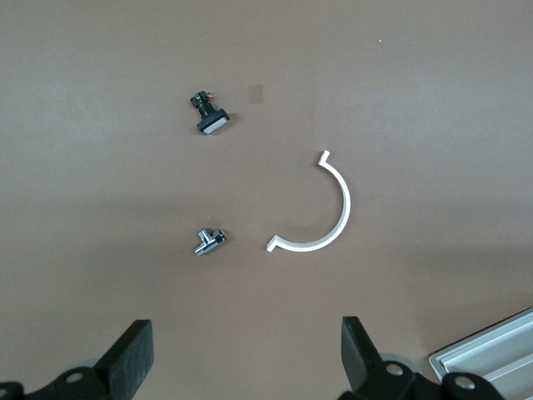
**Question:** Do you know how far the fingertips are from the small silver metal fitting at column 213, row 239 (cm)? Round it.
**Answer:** Roughly 40 centimetres.

